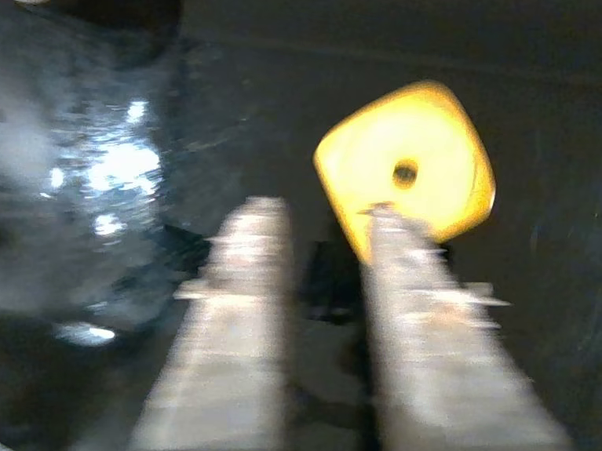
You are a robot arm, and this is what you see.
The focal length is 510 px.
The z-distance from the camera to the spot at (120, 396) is 25.1 cm.
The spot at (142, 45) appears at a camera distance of 24.6 cm.
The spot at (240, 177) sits 23.8 cm from the camera.
